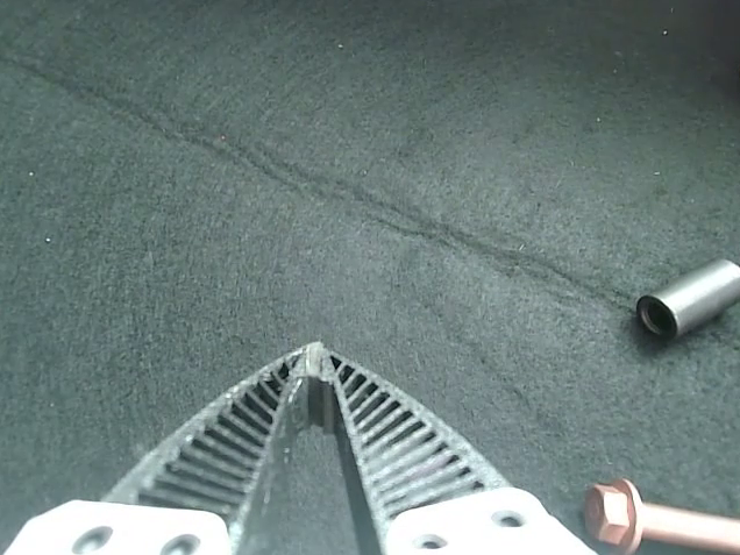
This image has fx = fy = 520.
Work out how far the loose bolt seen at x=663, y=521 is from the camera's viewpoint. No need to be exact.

16 cm

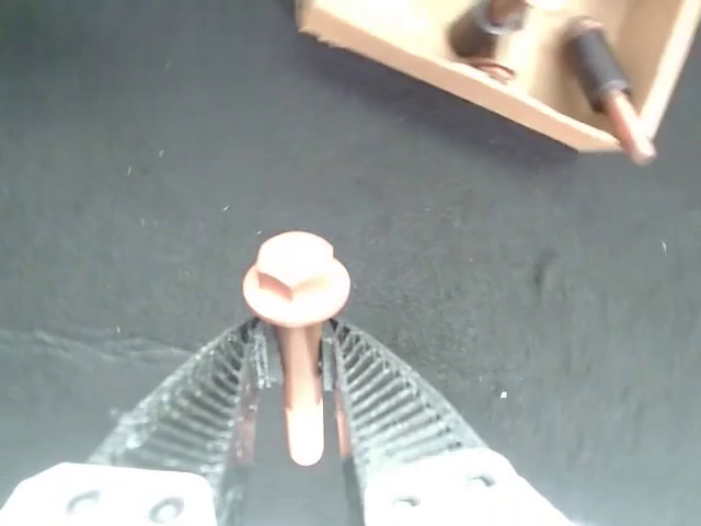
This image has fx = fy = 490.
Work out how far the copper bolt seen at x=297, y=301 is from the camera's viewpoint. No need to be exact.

11 cm

